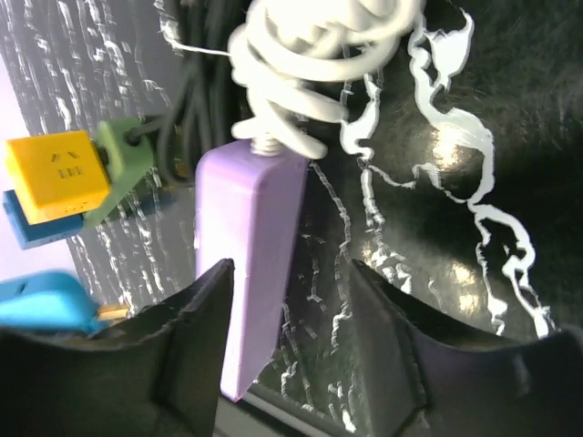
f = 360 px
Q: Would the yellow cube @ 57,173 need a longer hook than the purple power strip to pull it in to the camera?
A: yes
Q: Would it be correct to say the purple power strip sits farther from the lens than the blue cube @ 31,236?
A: no
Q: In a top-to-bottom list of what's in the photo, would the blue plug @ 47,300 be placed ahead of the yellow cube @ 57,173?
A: no
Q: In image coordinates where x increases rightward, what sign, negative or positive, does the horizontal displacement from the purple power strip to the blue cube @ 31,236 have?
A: negative
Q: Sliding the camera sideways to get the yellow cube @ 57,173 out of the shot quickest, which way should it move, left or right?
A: right
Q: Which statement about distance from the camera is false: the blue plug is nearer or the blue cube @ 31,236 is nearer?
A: the blue cube is nearer
